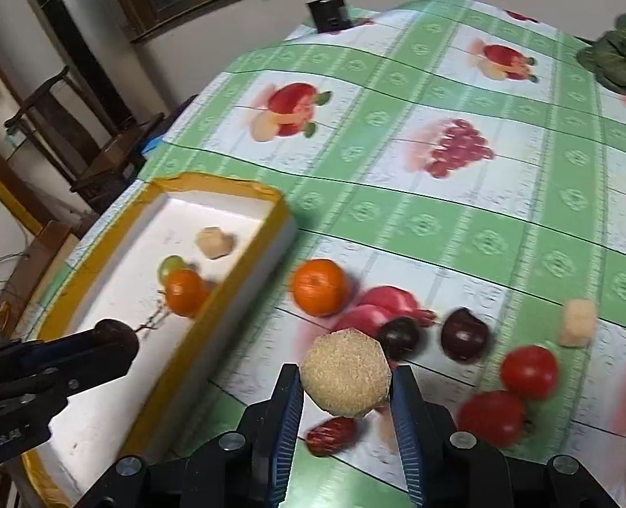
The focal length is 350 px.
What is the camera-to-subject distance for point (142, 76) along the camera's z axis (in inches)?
64.03

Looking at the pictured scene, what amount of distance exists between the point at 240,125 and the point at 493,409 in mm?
367

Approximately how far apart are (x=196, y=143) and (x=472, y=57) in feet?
1.171

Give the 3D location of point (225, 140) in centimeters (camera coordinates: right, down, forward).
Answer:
(-10.0, -12.9, 37.4)

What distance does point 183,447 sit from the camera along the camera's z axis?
19.7 cm

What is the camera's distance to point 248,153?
1.176 feet

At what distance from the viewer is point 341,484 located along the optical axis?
15.8 centimetres

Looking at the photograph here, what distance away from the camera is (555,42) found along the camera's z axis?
35.6 centimetres

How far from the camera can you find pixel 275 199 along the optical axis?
25.6 cm

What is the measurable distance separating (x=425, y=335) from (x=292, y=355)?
0.275 ft

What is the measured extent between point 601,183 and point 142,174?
0.489 meters

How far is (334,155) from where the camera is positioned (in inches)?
13.03

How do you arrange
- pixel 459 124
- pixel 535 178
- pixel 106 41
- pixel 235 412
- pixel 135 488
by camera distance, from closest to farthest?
pixel 135 488, pixel 235 412, pixel 535 178, pixel 459 124, pixel 106 41

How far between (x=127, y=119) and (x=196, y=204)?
5.585 feet

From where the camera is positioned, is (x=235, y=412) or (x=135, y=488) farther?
(x=235, y=412)

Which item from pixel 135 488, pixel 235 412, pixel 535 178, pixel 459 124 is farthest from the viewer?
pixel 459 124

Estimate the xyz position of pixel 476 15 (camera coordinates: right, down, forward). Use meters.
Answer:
(0.230, -0.366, 0.392)

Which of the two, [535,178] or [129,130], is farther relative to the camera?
[129,130]

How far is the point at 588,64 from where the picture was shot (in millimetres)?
318

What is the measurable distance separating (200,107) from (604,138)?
0.475 meters

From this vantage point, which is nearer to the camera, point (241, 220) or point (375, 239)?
point (375, 239)

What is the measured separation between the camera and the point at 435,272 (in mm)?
219

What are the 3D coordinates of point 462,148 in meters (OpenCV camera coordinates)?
(0.130, -0.097, 0.282)
